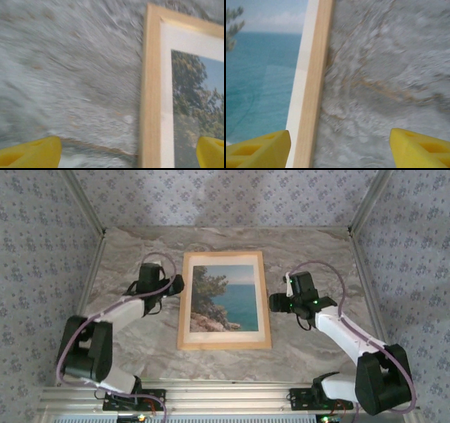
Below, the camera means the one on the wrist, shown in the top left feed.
> How far forward is the rail seen at x=150, y=91, measured from the fingertips along where the gripper points, in millimeters?
108 mm.
> How far across, left or right, is the rail seen at x=150, y=91 from the jaws, in millimeters?
Right by 28 mm.
